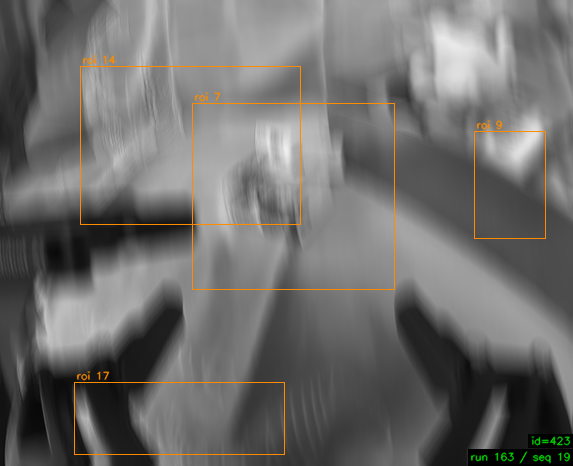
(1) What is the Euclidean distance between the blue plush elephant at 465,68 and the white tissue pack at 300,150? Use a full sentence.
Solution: Taking depth into account, the blue plush elephant at 465,68 and the white tissue pack at 300,150 are 0.145 metres apart.
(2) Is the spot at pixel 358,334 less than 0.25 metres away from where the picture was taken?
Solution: yes
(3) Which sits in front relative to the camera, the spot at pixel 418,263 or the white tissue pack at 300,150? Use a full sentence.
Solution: Of the spot at pixel 418,263 and the white tissue pack at 300,150, the camera is closer to the spot at pixel 418,263.
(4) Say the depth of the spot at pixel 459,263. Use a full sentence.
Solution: The spot at pixel 459,263 lies at roughly 0.147 metres from the camera.
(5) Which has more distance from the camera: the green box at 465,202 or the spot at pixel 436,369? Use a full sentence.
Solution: In terms of distance to the camera, between the spot at pixel 436,369 and the green box at 465,202 the larger belongs to the green box at 465,202.
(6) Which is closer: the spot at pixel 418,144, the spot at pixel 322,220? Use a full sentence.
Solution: Comparing how far the spot at pixel 418,144 and the spot at pixel 322,220 are from the camera, the nearer is the spot at pixel 418,144.
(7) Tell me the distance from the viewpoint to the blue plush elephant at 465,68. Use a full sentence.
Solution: The camera depth at the blue plush elephant at 465,68 is 0.130 metres.
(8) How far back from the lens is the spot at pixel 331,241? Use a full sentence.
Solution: From where the picture was taken, the spot at pixel 331,241 is about 0.183 metres away.
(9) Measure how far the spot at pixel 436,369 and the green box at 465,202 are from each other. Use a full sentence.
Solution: From the spot at pixel 436,369 to the green box at 465,202 it is 0.115 metres.
